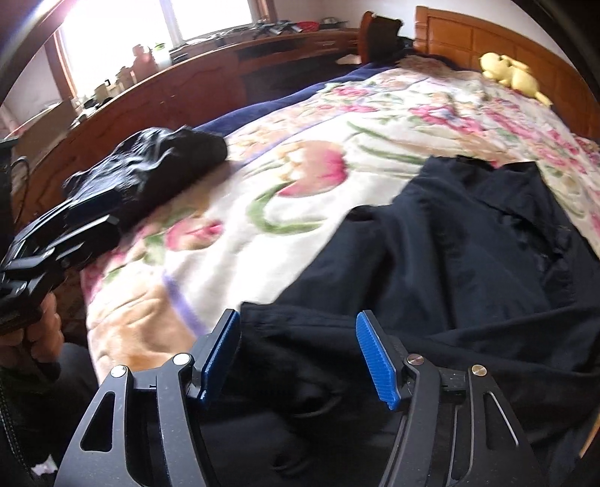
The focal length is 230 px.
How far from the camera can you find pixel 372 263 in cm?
18.8

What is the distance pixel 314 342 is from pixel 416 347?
6.4 cm

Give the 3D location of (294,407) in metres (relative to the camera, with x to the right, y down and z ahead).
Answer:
(-0.002, 0.101, 0.126)

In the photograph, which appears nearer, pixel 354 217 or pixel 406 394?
pixel 406 394

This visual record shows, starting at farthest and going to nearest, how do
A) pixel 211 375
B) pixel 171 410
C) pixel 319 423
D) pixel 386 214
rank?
pixel 386 214 > pixel 319 423 > pixel 211 375 > pixel 171 410

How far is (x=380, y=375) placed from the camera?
7.2 cm

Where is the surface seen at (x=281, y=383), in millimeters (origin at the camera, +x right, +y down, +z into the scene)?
(-10, 84, 129)

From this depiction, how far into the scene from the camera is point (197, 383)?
0.200ft

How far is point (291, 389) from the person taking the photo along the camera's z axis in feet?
0.420

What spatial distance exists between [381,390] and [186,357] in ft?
0.225

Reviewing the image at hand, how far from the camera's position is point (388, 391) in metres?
0.063

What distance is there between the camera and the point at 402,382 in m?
0.062

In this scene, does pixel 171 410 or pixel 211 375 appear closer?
pixel 171 410

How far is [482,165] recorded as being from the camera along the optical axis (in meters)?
0.262

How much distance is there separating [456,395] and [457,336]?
0.337ft

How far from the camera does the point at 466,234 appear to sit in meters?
0.195

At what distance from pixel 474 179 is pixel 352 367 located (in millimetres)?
290

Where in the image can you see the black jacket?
(469, 244)
